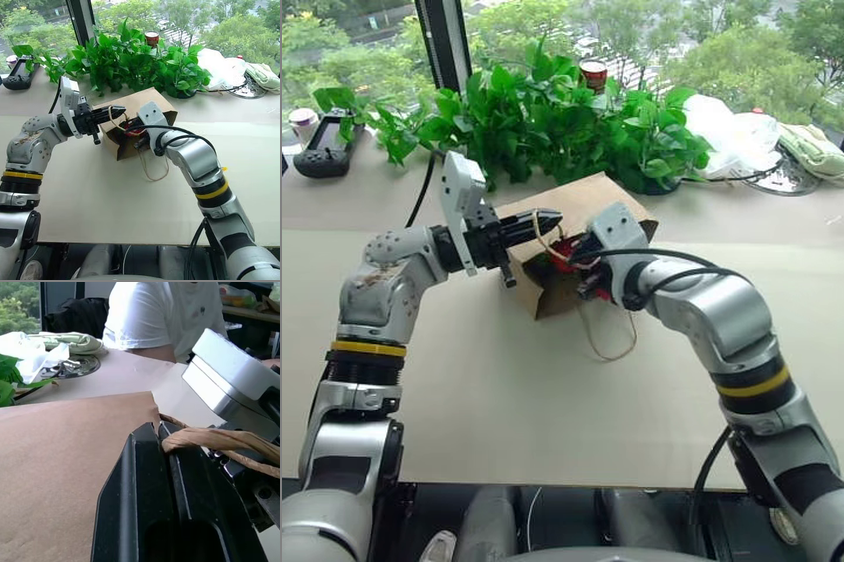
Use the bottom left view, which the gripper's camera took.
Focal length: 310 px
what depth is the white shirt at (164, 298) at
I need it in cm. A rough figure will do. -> 86 cm.
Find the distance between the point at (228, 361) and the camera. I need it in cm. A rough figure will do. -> 13 cm.
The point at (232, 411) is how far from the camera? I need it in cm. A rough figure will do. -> 13 cm.
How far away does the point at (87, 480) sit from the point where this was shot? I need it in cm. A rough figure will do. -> 15 cm.
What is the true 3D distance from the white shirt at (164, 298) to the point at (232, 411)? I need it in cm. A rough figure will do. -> 81 cm.
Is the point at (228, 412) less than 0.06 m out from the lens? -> No.
